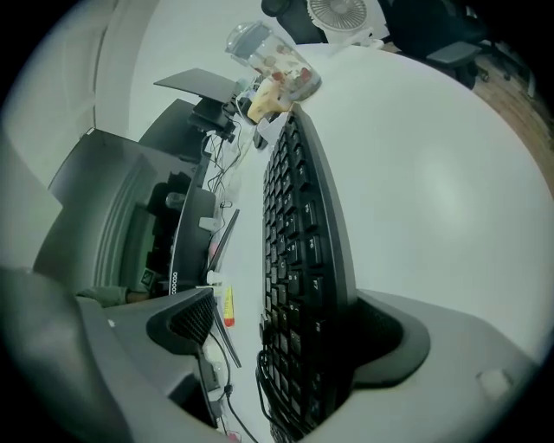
Looking through the camera, the surface at (166, 163) is about 10.5 inches away.
From the viewpoint, the surface at (189, 227) is farther than the surface at (260, 138) by approximately 2.5 inches.
Measured from the camera, the surface at (364, 163) is 4.3 inches away.
In camera coordinates, the surface at (350, 222) has a depth of 4.4 inches.
The actual distance between the surface at (166, 163) and the surface at (350, 222) is close to 16.6 inches.
